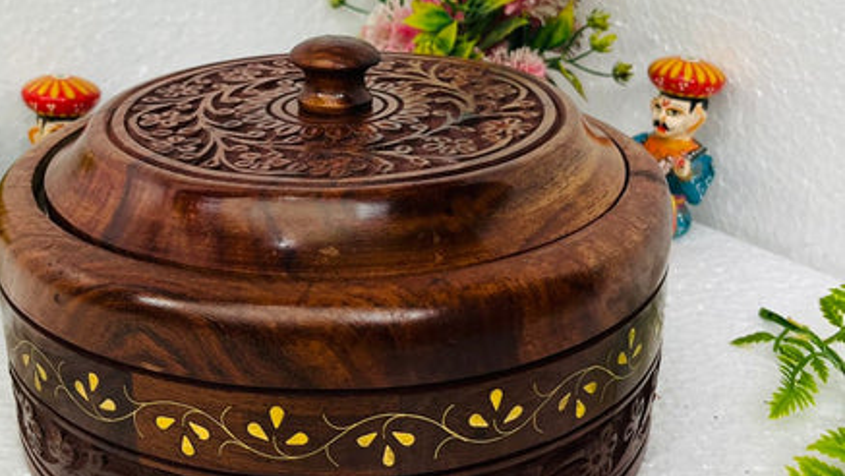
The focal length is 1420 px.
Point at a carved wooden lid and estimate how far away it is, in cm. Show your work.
Location: (331, 165)
Opposite edges: (41, 171), (621, 159)
Size in pixels = sqrt((621 - 41)**2 + (171 - 159)**2) = 580 px
Real size ~ 21.0 cm
Depth = focal length * real size / size in pixels = 1420 * 21.0 / 580 = 51.4 cm
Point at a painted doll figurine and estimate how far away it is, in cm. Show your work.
Location: (681, 130)
Opposite edges: (681, 59), (681, 235)
Size in pixels = 235 - 59 = 176 px
Real size ~ 8.7 cm
Depth = focal length * real size / size in pixels = 1420 * 8.7 / 176 = 70.2 cm
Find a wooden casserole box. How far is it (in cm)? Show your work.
Location: (331, 322)
Opposite edges: (6, 327), (656, 310)
Size in pixels = sqrt((656 - 6)**2 + (327 - 310)**2) = 650 px
Real size ~ 21.9 cm
Depth = focal length * real size / size in pixels = 1420 * 21.9 / 650 = 47.8 cm
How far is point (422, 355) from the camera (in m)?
0.450
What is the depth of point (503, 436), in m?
0.469
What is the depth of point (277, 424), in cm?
45.7
